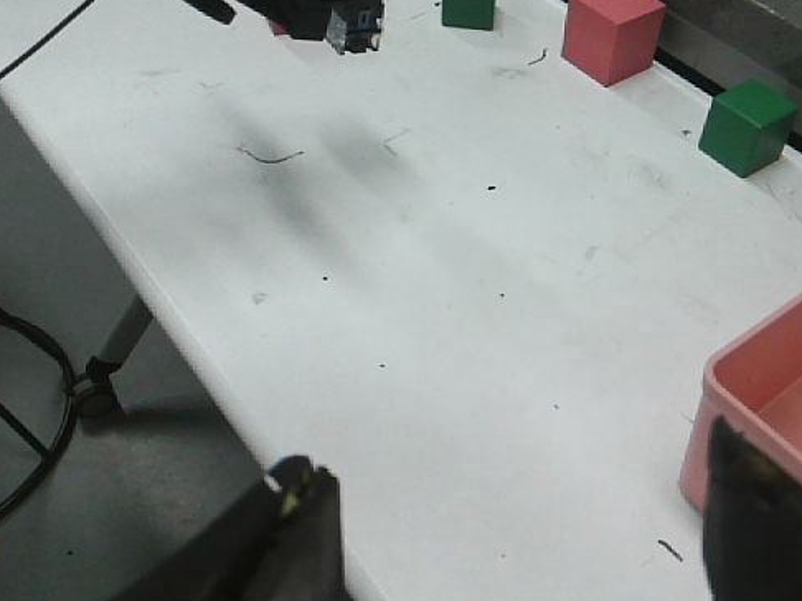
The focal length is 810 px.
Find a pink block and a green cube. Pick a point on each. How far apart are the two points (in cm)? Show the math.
Pink block: pixel (614, 20), depth ≈ 66.9 cm
Green cube: pixel (750, 116), depth ≈ 61.1 cm
Gap in the image plane ≈ 13.0 cm
Depth gap = 66.9 - 61.1 = 5.8 cm
Distance = sqrt(gap in the image plane^2 + depth gap^2) = sqrt(13.0^2 + 5.8^2) = 14.2 cm
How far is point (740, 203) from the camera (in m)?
0.62
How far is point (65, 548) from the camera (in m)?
1.14
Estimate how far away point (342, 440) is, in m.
0.45
